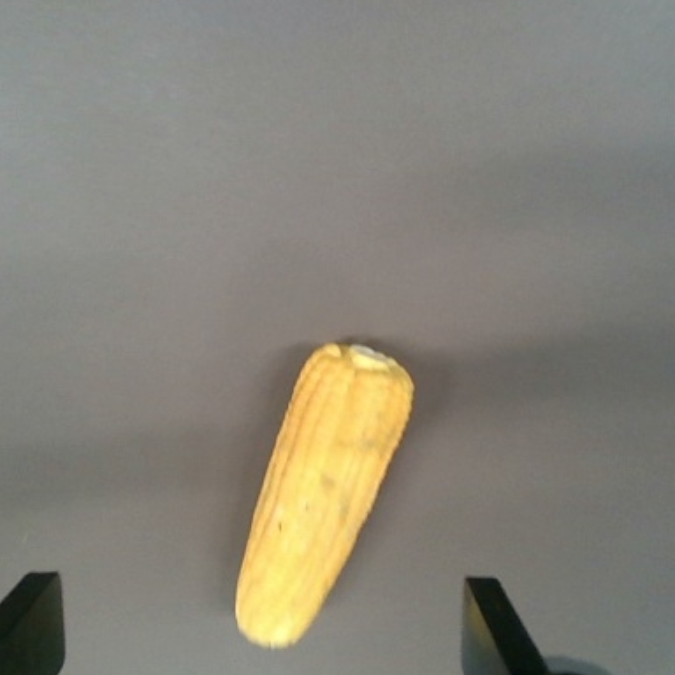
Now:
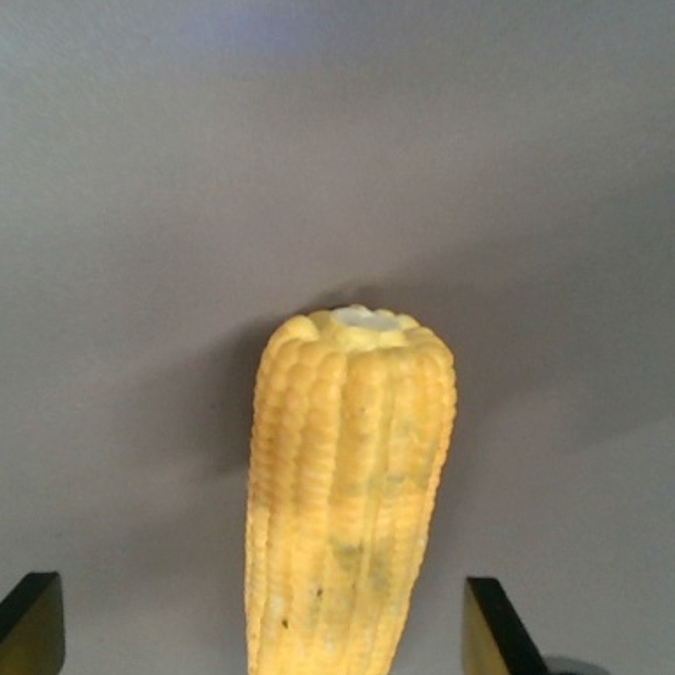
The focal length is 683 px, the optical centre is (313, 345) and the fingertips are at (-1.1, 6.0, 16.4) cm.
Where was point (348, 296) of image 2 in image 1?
[361, 340]
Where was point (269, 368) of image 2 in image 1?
[310, 367]
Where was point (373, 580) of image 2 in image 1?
[339, 507]
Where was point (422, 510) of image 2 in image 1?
[378, 470]
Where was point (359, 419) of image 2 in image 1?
[355, 404]
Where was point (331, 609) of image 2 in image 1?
[311, 519]
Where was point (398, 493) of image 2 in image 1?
[366, 453]
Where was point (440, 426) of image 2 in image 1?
[398, 423]
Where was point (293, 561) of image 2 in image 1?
[295, 483]
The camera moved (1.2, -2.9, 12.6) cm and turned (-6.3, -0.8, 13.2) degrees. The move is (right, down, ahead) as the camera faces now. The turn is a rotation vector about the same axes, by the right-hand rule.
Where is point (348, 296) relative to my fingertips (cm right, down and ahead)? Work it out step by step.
Same point in image 1: (361, 340)
Lens distortion: small
Without the rotation = (361, 340) rotated by (6.3, 0.8, -13.2) degrees = (360, 253)
Parallax in y = 253 - 296 = -43 px
Pixels from centre = 253 - 345 = -92 px
Depth = (focal length * move down - pixels from centre * move ahead) / parallax = (683 * (-2.9) - (-92) * 12.6) / (-43) = (-1980.7 - (-1159.2)) / (-43) = -821.5 / (-43) = 19.1 cm
Right of the camera = (x - centre x) * depth / focal length = (348 - 313) * 19.1 / 683 = 1.0 cm
Down from the camera = (y - centre y) * depth / focal length = (296 - 345) * 19.1 / 683 = -1.4 cm
From the fingertips = (right, down, depth) - fingertips = (1.0, -1.4, 19.1) - (-1.1, 6.0, 16.4) = (2.1, -7.4, 2.7) cm
Between the fingers? no
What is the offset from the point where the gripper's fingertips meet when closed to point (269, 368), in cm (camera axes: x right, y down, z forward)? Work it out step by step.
Same point in image 1: (310, 367)
Lens distortion: small
Without the rotation = (310, 367) rotated by (6.3, 0.8, -13.2) degrees = (316, 291)
Parallax in y = 291 - 368 = -77 px
Pixels from centre = 291 - 345 = -54 px
Depth = (focal length * move down - pixels from centre * move ahead) / parallax = (683 * (-2.9) - (-54) * 12.6) / (-77) = (-1980.7 - (-680.4)) / (-77) = -1300.3 / (-77) = 16.9 cm
Right of the camera = (x - centre x) * depth / focal length = (269 - 313) * 16.9 / 683 = -1.1 cm
Down from the camera = (y - centre y) * depth / focal length = (368 - 345) * 16.9 / 683 = 0.6 cm
From the fingertips = (right, down, depth) - fingertips = (-1.1, 0.6, 16.9) - (-1.1, 6.0, 16.4) = (0.0, -5.4, 0.5) cm
Between the fingers? no
